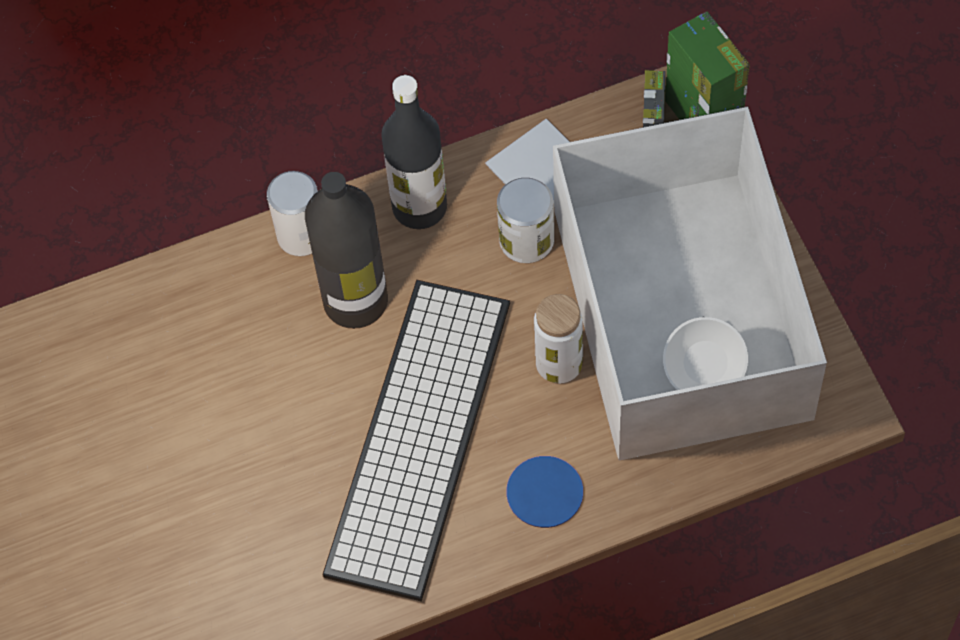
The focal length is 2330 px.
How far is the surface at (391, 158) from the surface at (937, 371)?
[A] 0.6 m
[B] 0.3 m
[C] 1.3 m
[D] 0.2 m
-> C
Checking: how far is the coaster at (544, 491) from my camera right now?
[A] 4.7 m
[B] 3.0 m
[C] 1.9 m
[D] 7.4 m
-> B
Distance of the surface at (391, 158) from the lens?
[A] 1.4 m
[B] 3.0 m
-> B
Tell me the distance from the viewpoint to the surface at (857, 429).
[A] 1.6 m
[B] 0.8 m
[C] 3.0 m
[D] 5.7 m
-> C
